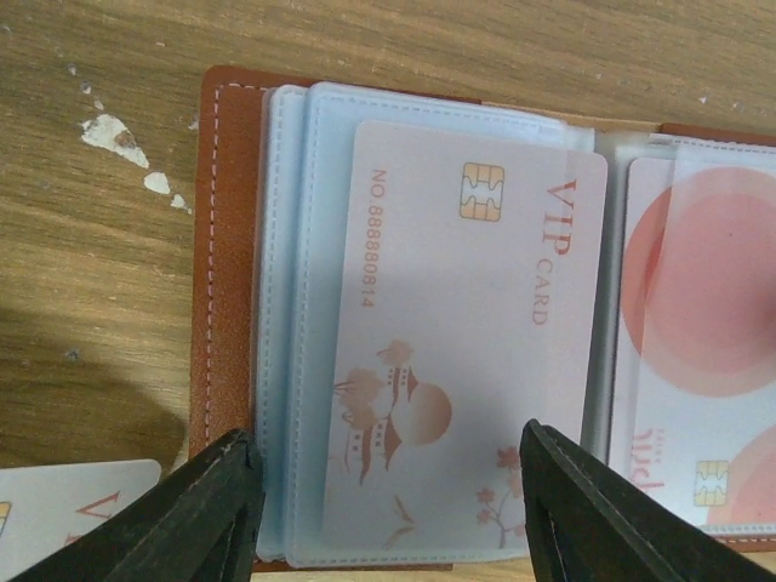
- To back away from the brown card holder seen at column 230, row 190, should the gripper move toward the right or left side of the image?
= right
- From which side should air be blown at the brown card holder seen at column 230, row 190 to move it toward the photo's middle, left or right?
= left
